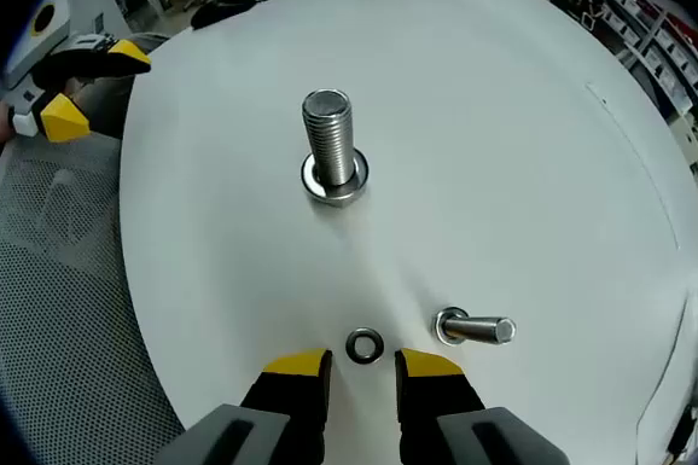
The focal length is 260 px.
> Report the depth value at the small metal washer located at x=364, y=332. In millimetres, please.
128
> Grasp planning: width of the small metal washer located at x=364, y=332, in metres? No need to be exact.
0.02
